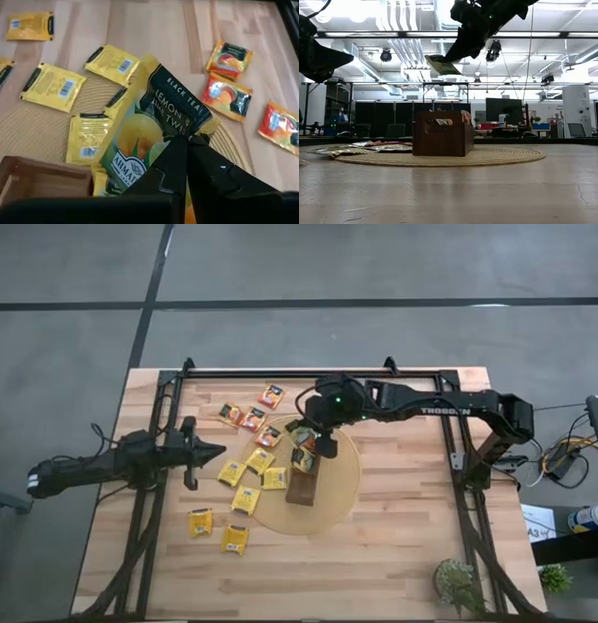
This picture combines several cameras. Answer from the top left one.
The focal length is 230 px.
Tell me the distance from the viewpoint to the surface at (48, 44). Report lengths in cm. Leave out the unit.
39.5
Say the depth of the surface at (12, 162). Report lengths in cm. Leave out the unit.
24.4
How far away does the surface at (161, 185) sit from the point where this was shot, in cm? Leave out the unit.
6.2
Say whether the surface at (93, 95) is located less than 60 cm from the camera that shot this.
Yes
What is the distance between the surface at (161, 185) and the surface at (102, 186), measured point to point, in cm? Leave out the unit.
17.9
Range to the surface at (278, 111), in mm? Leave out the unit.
351
